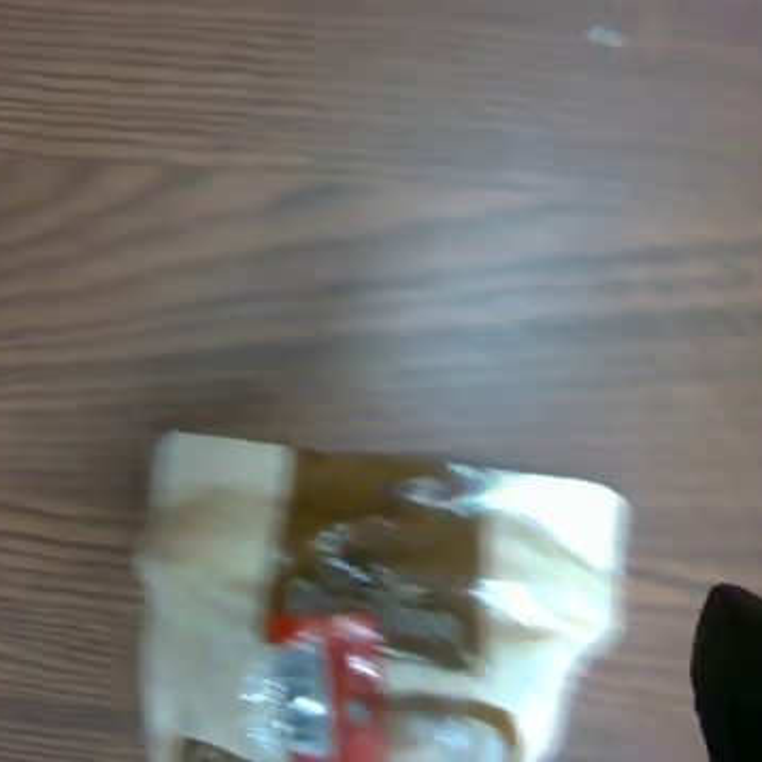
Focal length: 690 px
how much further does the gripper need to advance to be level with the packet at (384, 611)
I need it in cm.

9.2

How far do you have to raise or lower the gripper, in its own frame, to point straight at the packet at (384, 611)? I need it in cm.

8.8 down

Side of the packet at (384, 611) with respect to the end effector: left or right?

right

